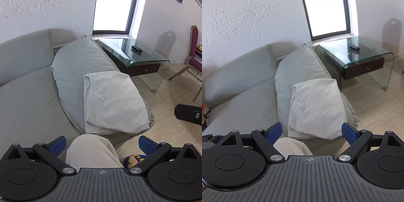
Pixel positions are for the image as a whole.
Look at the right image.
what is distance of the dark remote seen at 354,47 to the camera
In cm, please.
72.7 centimetres

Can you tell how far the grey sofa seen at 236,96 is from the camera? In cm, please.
84.9 centimetres

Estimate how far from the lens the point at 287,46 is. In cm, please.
90.1 centimetres

